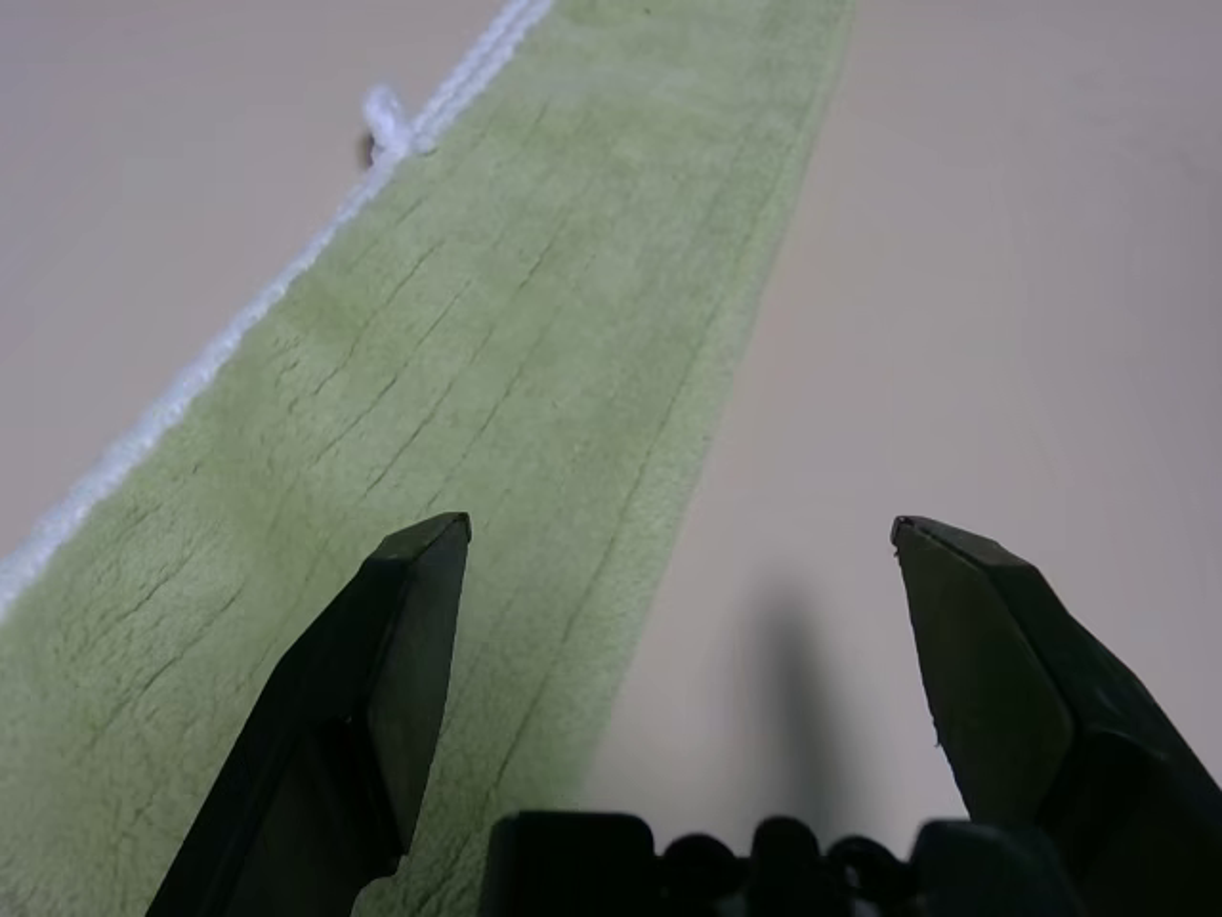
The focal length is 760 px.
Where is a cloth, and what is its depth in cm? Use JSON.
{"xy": [478, 383], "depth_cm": 17.6}
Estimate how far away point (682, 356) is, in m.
0.188
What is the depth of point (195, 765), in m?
0.132
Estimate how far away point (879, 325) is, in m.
0.204
